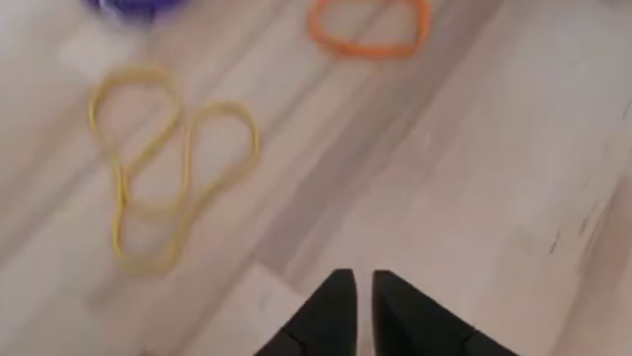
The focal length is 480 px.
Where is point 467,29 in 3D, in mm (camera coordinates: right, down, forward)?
(83, -82, 270)

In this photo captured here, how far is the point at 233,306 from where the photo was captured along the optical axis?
0.609ft

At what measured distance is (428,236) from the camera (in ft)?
0.719

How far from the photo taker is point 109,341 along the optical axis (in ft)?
0.557

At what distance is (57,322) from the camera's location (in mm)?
167

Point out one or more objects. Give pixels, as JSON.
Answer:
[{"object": "yellow band", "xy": [163, 163]}]

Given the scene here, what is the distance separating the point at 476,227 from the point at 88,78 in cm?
18.4

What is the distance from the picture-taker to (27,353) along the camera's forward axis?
16.1 cm

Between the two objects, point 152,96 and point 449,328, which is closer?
point 449,328

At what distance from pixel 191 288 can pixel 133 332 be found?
0.026m

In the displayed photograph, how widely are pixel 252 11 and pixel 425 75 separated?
0.092 m

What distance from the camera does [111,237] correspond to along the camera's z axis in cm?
18.3

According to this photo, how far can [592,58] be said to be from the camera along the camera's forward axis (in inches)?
11.44

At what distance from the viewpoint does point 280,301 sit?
0.191 metres

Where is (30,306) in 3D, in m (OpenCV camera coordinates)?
(-0.100, 0.045, 0.167)

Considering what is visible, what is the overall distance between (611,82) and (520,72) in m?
0.065

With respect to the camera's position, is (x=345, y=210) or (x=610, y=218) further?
(x=610, y=218)
